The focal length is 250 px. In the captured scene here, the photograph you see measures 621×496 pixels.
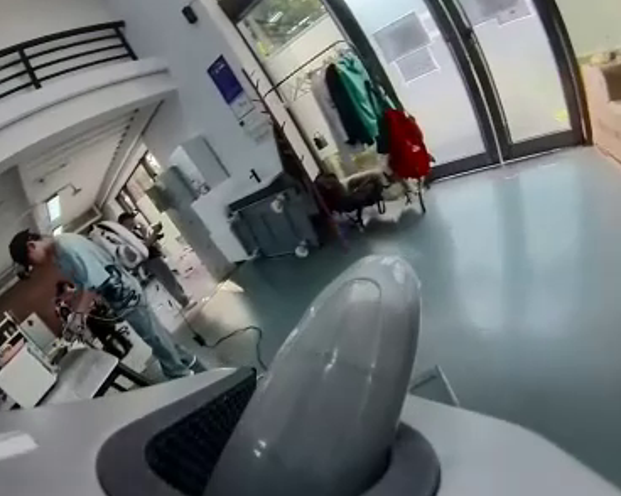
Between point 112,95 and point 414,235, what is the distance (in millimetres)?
3193

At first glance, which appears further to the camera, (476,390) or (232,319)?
(232,319)

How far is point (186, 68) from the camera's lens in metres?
2.351

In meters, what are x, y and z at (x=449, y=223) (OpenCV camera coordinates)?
(1.028, -0.178, 1.797)

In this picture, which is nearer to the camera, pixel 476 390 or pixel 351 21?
pixel 476 390

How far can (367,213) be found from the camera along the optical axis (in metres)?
2.654

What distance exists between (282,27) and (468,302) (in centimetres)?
275.1

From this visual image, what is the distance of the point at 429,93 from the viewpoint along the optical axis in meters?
1.981

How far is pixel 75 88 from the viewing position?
1.600m

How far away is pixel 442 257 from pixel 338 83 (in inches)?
56.26

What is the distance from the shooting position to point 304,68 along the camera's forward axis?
215.7 cm

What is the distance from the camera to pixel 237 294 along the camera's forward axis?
100.87 inches

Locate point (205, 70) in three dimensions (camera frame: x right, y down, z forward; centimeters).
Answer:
(-109.6, -195.1, 229.6)

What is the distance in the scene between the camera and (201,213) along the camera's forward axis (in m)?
3.132

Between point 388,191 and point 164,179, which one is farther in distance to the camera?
point 164,179

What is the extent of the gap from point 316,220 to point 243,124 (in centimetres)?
132.1

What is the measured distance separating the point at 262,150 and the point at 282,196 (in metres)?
0.699

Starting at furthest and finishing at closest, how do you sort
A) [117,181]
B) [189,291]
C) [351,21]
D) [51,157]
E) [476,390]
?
1. [117,181]
2. [189,291]
3. [51,157]
4. [351,21]
5. [476,390]

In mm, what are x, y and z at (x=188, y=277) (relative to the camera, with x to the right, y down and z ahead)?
(-2386, 586, 4633)

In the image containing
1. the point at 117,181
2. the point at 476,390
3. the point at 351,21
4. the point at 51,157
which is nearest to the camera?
the point at 476,390

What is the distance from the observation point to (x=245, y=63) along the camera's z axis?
7.036ft

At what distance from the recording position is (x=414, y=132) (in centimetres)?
190.3

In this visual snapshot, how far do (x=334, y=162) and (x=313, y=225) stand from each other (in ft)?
2.538
